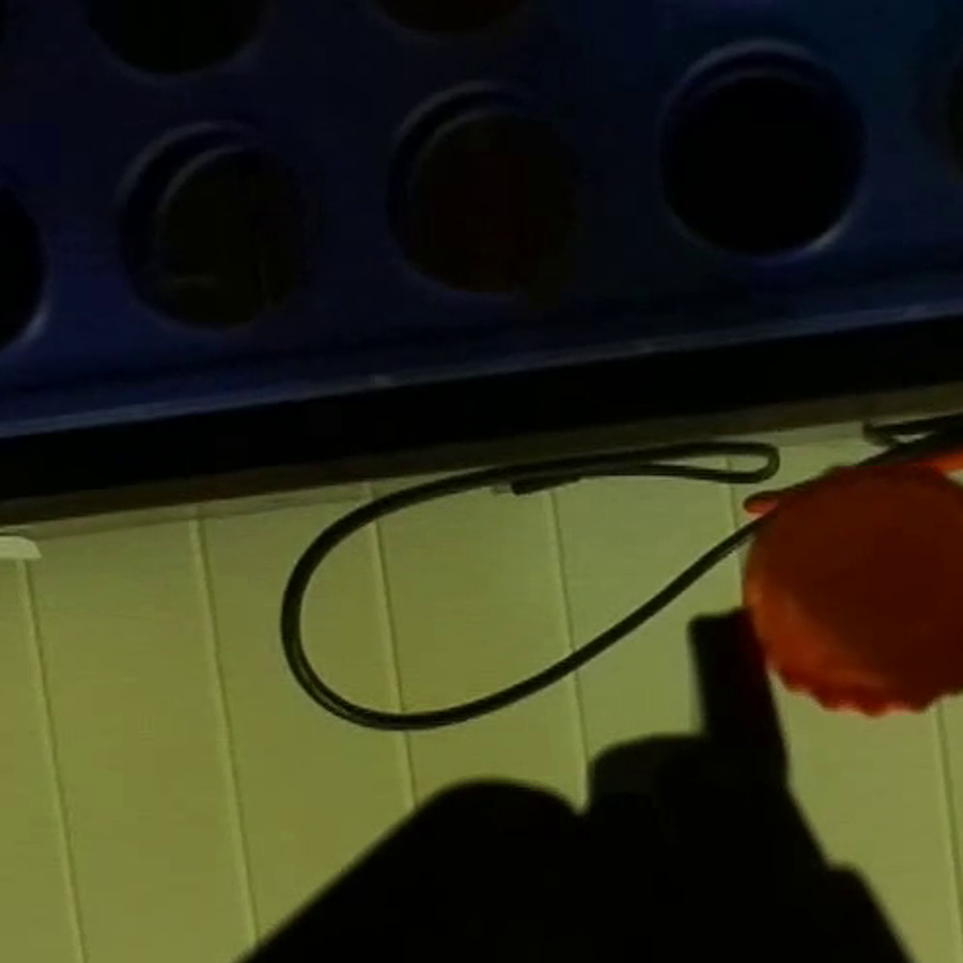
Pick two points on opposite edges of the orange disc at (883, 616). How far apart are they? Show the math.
Physical size ≈ 2.7 cm
Endpoints: (869, 467), (893, 710)
Apparent size = √((893 - 869)² + (710 - 467)²) = 244 px
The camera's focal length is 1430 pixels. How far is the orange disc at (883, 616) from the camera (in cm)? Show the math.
Distance from the camera = focal length · physical size / apparent size = 1430 · 2.7 / 244 = 15.8 cm
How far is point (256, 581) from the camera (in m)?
0.661
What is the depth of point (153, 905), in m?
0.673
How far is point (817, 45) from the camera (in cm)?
17.2
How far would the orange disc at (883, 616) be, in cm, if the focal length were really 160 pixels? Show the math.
Distance from the camera = focal length · physical size / apparent size = 160 · 2.7 / 244 = 1.8 cm
